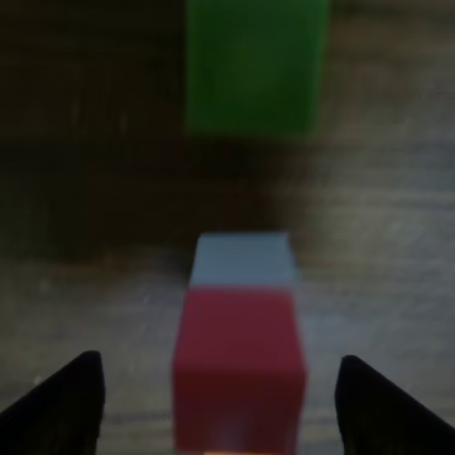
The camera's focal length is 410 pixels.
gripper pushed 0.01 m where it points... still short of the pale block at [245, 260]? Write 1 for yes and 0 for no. 1
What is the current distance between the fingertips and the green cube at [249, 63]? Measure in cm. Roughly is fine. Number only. 7
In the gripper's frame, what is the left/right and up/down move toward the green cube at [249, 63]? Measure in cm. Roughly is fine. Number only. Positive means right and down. 1, -7
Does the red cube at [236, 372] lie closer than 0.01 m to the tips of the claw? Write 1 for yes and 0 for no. 0
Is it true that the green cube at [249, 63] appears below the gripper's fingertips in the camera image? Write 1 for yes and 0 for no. 0
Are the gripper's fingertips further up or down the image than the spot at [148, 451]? up
